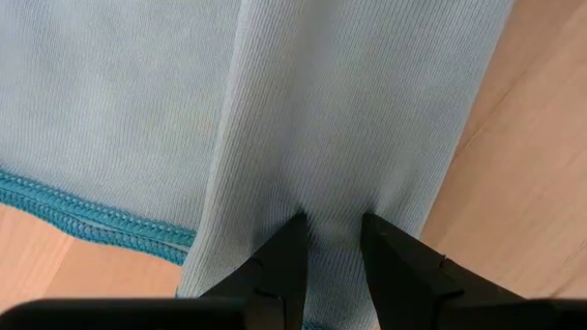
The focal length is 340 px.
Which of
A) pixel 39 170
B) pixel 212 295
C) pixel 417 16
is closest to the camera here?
pixel 212 295

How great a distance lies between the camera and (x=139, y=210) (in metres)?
0.116

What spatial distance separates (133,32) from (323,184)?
0.255 feet

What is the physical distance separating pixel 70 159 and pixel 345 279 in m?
0.102

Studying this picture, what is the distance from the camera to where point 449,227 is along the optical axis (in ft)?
0.334

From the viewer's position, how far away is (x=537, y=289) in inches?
3.93

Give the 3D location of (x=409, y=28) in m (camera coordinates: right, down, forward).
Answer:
(0.033, -0.039, 0.096)

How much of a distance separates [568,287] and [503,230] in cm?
2.7

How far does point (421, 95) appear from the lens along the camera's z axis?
0.320 ft

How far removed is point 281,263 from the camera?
0.233 feet

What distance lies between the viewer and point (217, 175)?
0.334ft

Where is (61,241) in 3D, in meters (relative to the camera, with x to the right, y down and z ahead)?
(-0.086, 0.028, 0.124)

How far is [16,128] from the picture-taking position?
11.8 cm

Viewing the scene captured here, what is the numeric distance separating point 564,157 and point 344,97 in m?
0.066

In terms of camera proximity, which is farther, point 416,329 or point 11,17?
point 11,17

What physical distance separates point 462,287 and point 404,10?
0.075 m

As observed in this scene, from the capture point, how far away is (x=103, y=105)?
11.3cm

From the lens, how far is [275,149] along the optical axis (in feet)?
0.335

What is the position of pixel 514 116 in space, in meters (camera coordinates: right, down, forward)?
(0.064, -0.014, 0.095)

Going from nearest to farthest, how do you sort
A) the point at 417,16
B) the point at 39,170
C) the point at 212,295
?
1. the point at 212,295
2. the point at 417,16
3. the point at 39,170

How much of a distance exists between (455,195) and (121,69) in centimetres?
11.3

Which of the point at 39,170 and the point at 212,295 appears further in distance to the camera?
the point at 39,170
